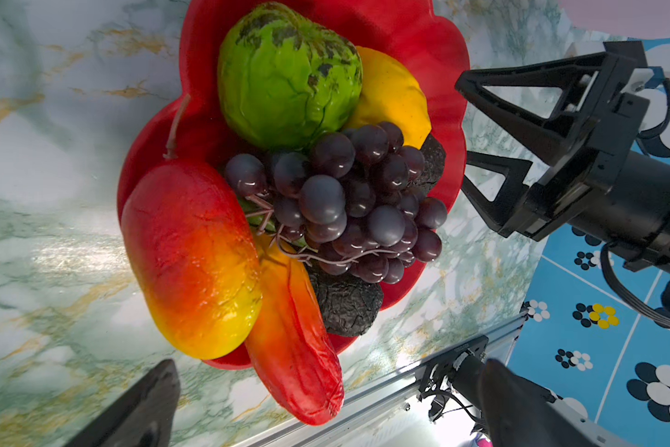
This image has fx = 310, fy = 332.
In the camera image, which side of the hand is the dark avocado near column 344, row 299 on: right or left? right
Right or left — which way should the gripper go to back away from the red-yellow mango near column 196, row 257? right
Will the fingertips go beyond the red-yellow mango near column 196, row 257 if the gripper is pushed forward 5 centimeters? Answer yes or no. yes
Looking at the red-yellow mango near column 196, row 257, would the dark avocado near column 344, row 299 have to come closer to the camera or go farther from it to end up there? closer
